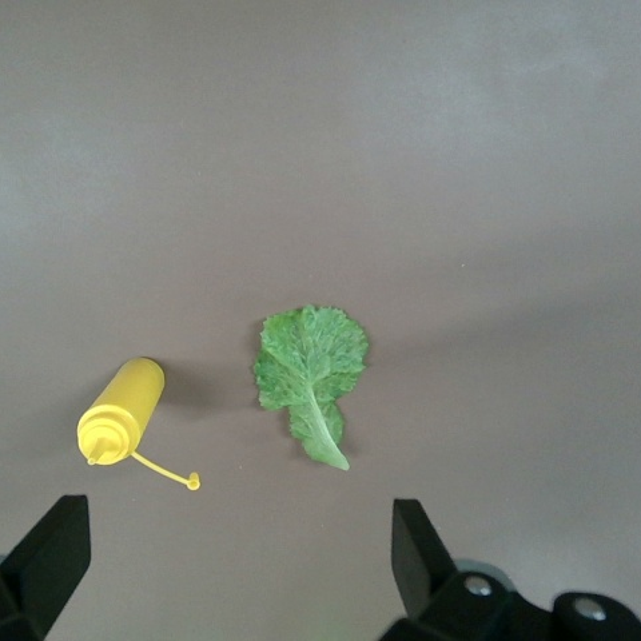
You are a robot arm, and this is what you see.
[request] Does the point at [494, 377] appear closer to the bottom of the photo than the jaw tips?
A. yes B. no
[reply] B.
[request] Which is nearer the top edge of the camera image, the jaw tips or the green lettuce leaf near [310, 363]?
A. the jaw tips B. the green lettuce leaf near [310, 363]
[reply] B.
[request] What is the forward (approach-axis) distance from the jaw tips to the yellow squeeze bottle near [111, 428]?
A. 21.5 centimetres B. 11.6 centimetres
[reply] A.
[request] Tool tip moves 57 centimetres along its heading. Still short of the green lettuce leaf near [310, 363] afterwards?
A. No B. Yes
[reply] A.
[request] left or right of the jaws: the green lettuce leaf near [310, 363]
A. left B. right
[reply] B.
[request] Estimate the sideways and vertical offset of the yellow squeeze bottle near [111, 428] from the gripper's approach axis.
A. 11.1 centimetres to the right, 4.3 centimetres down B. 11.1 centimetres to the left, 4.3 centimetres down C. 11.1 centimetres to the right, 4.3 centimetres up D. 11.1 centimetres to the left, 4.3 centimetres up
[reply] B.
